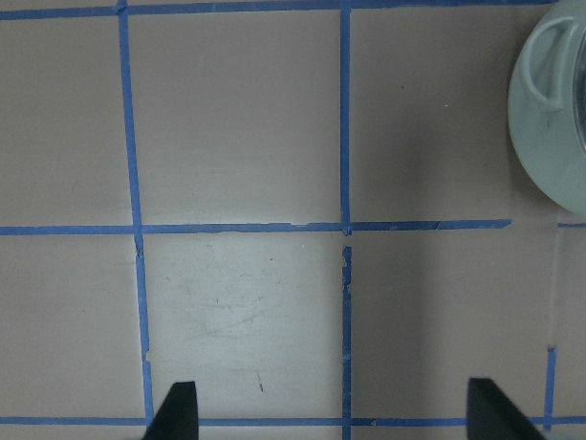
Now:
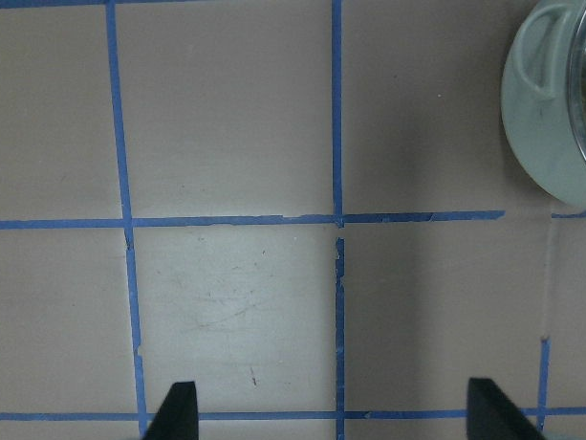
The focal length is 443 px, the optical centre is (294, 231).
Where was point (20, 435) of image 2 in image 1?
[28, 439]
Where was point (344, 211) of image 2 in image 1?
[352, 219]
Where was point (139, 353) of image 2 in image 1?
[147, 358]
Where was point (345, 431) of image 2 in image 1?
[351, 439]
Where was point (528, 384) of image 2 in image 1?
[534, 392]
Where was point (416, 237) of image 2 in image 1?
[423, 245]
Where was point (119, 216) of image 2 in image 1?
[130, 223]
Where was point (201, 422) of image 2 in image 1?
[208, 427]
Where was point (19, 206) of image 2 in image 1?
[31, 212]
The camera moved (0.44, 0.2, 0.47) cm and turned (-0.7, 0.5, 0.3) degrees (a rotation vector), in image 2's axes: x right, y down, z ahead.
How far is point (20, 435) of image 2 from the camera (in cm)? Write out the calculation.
In image 1: (28, 439)
Lens distortion: small
Without the rotation = (28, 439) rotated by (0.7, -0.5, -0.3) degrees = (25, 435)
Disparity in x = 25 - 20 = 5 px, too small to triangulate
Estimated depth ~ 54.4 cm
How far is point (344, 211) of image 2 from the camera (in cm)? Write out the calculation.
In image 1: (352, 219)
Lens distortion: small
Without the rotation = (352, 219) rotated by (0.7, -0.5, -0.3) degrees = (348, 213)
Disparity in x = 348 - 344 = 4 px, too small to triangulate
Estimated depth ~ 49.4 cm
